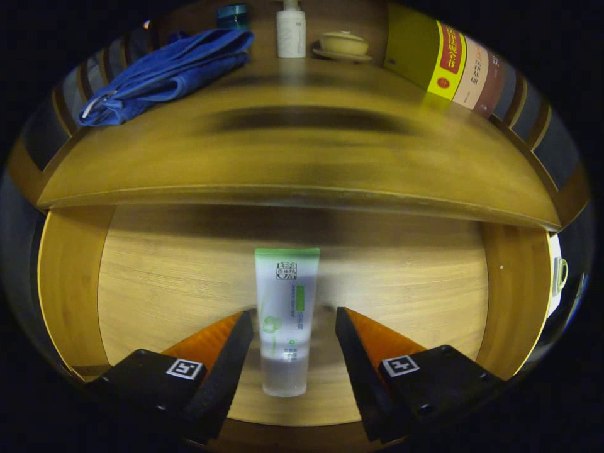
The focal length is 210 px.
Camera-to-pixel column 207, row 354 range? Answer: 7.2 cm
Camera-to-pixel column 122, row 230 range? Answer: 16.6 cm
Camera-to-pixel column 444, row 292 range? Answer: 15.0 cm
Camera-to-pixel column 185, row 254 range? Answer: 16.1 cm
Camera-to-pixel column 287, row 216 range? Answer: 16.6 cm
